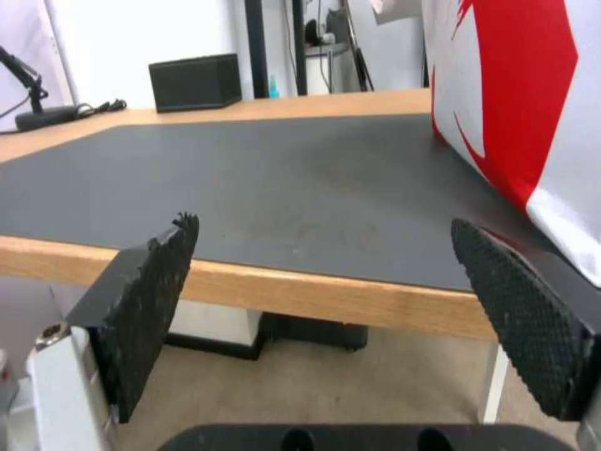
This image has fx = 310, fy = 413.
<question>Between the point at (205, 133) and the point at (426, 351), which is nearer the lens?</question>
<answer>The point at (205, 133)</answer>
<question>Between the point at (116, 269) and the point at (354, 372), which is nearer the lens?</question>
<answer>The point at (116, 269)</answer>
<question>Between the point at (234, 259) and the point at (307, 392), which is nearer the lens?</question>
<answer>The point at (234, 259)</answer>
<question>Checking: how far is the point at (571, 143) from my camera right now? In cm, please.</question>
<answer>16.2 centimetres</answer>
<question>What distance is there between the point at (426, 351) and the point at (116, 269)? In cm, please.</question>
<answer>123.7 centimetres</answer>
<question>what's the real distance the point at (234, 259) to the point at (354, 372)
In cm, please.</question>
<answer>98.9 centimetres</answer>
